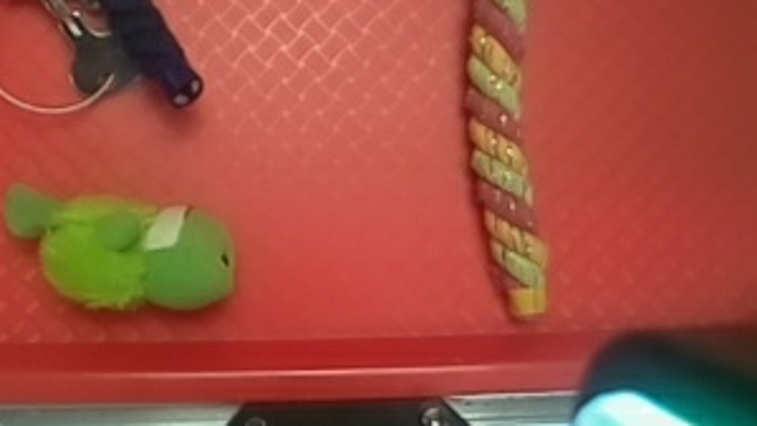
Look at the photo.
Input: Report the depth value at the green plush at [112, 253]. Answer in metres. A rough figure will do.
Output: 0.25 m.
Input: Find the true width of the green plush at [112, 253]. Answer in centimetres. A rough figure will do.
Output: 3 cm.
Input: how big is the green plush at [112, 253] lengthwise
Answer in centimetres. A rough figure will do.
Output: 6 cm.
